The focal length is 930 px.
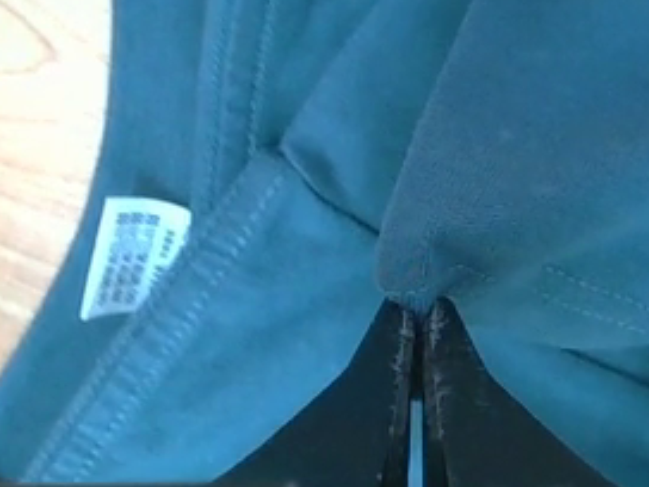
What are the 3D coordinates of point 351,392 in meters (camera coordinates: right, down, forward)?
(0.003, 0.017, 0.106)

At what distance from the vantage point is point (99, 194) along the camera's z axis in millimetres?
192

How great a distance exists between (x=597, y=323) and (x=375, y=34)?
6.2 centimetres

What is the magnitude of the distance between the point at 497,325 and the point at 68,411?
0.282 feet

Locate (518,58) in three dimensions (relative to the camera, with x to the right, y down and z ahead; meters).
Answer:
(0.031, -0.029, 0.144)

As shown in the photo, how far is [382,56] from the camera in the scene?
0.528 ft

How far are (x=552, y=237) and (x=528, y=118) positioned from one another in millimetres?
19

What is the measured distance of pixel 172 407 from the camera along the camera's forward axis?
0.603 feet

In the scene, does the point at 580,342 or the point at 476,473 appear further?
the point at 580,342

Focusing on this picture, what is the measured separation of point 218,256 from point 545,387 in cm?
6.8

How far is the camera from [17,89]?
0.619ft

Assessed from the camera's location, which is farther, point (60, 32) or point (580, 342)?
point (60, 32)

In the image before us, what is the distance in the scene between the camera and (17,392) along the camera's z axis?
0.210 m

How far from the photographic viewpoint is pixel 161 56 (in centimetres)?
17.8

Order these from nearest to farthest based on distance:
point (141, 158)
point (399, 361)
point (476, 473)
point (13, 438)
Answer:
point (476, 473), point (399, 361), point (141, 158), point (13, 438)

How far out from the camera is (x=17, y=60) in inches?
7.35

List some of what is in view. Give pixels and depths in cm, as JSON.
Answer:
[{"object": "cloth", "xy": [468, 196], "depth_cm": 14.0}]

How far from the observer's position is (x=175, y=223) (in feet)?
0.603
